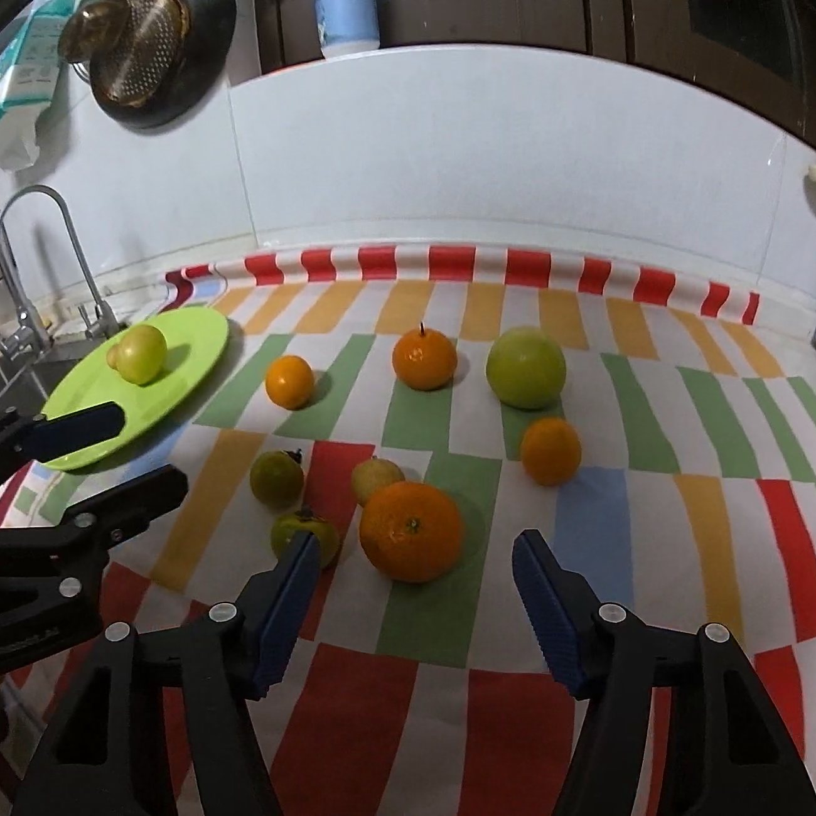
Tell me if the big orange near (x=412, y=525) is wider than 2 cm.

yes

Of the big orange near (x=412, y=525) and the green apple near (x=524, y=370), which sits deeper in the scene?

the green apple

Looking at this photo, what's the depth of the lime-green plate?

31.3 cm

What distance is the striped cloth from the camera at?

17.1 cm

